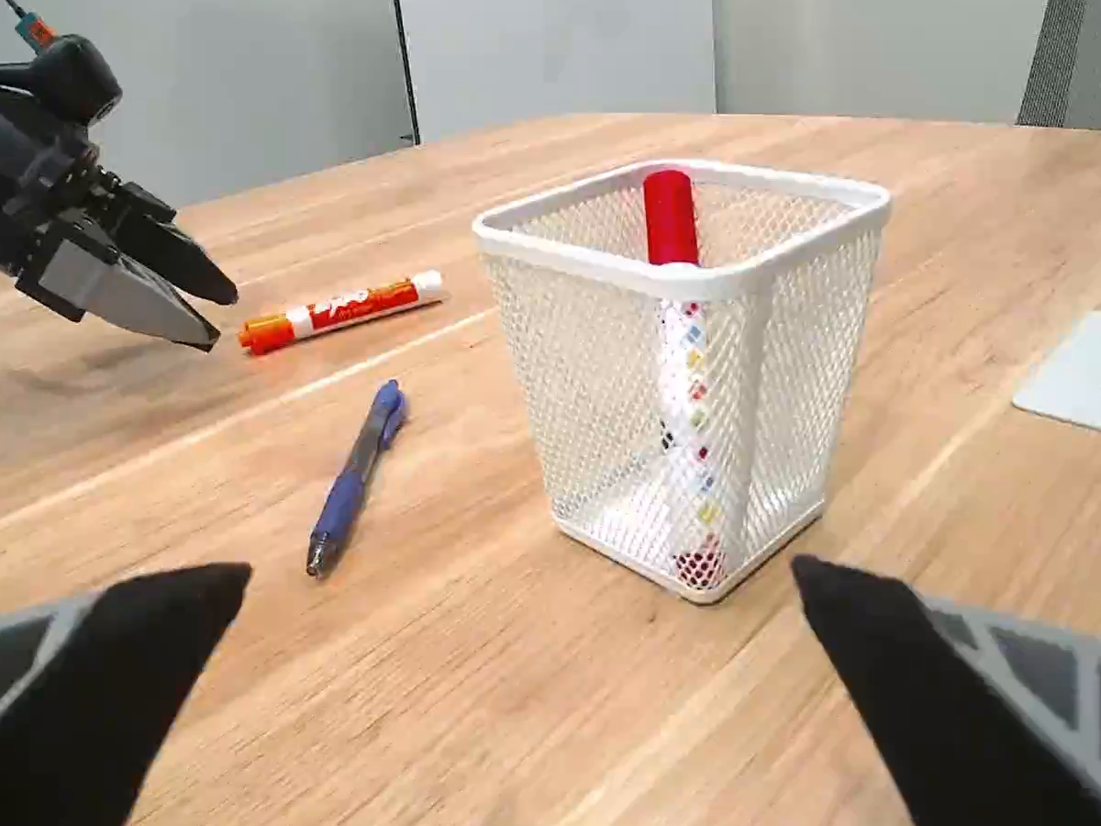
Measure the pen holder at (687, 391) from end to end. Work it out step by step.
Physical size ≈ 13.7 cm
Edges: (606, 554), (693, 161)
Apparent size = sqrt((693 - 606)^2 + (554 - 161)^2) = 403 px
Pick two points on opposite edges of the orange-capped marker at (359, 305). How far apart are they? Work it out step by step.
Physical size ≈ 12.0 cm
Edges: (240, 342), (442, 281)
Apparent size = sqrt((442 - 240)^2 + (342 - 281)^2) = 211 px
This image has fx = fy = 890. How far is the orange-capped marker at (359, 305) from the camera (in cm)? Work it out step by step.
Distance from the camera = focal length * physical size / apparent size = 890 * 12.0 / 211 = 50.6 cm
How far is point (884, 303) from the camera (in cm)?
46.0
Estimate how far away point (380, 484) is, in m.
0.348
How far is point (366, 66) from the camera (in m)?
2.334
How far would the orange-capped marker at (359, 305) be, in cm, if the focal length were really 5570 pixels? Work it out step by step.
Distance from the camera = focal length * physical size / apparent size = 5570 * 12.0 / 211 = 316.8 cm
